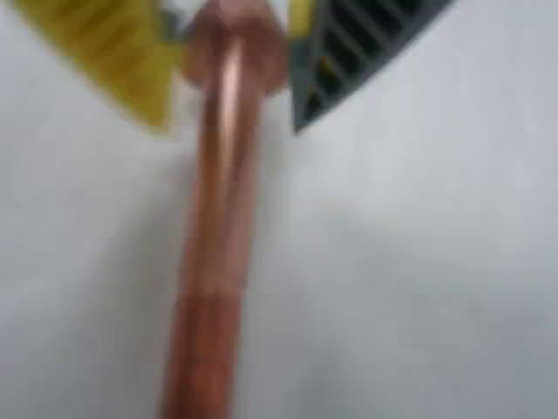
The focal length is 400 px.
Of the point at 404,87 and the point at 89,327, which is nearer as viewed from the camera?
the point at 404,87

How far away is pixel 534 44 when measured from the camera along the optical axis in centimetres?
11.0

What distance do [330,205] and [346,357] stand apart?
7.0cm

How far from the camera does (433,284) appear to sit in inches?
5.74

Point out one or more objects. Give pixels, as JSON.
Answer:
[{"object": "copper bolt", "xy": [214, 263]}]

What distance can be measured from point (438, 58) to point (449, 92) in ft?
0.034

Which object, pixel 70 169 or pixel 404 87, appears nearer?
pixel 404 87

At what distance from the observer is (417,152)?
0.130 meters

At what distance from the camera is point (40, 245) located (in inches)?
7.70

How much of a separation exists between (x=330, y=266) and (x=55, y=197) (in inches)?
5.05

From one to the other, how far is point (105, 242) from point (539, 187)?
0.567ft

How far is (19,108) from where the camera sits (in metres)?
0.170

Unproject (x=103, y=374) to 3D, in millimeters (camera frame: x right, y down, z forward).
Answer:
(-92, 93, 219)

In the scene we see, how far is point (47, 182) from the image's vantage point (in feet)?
0.593

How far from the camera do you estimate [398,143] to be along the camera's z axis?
130mm

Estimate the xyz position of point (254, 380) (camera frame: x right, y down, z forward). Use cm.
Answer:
(-0.7, 8.4, 19.1)

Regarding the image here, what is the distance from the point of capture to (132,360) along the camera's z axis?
21.0 centimetres

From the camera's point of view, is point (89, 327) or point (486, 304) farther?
point (89, 327)
